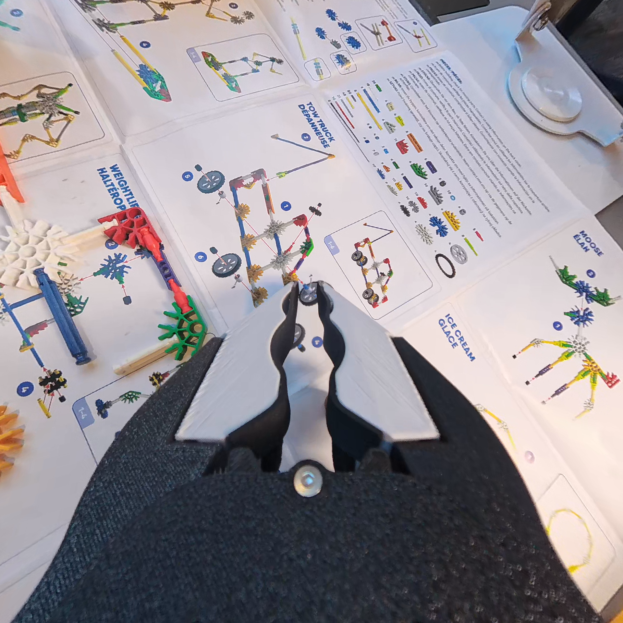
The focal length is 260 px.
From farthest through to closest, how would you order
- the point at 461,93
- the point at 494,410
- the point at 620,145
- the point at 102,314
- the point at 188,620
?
the point at 620,145
the point at 461,93
the point at 494,410
the point at 102,314
the point at 188,620

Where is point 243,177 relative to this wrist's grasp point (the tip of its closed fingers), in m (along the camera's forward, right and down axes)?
(0.022, -0.045, -0.075)

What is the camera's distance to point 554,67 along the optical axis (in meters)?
0.256

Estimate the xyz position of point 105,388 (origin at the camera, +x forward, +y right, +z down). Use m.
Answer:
(0.133, -0.105, 0.039)

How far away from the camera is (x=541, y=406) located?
0.560 ft

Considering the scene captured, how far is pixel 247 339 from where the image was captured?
0.307ft

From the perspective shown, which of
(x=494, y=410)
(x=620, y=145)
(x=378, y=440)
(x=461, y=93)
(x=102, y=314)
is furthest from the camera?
(x=620, y=145)

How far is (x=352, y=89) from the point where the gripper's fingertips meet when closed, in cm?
17.9

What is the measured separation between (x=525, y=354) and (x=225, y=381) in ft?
0.655

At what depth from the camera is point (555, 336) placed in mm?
186

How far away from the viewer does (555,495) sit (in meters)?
0.157

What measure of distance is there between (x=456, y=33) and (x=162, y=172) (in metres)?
0.305

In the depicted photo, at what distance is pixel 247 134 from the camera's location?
0.183m

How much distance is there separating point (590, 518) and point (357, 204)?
243 mm

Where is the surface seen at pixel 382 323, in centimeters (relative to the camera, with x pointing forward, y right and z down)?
(16.8, 4.6, 0.8)

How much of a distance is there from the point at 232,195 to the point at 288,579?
0.182 meters

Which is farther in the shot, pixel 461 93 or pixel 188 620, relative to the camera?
pixel 461 93

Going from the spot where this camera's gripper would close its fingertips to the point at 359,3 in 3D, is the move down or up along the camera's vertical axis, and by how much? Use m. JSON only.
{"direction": "up", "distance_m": 0.263}

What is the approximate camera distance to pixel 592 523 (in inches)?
6.15

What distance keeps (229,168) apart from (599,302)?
0.285 meters

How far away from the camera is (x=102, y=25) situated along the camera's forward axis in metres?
0.183

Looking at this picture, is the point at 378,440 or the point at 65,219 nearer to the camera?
the point at 378,440

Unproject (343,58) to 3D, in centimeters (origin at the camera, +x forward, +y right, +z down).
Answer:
(21.7, 2.6, -21.0)

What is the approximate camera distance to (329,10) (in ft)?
0.741

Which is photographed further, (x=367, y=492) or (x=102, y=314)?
(x=102, y=314)

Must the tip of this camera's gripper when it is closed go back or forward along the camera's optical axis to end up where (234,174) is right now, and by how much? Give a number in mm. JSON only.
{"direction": "forward", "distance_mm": 22}

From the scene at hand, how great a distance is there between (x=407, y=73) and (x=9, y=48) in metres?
0.284
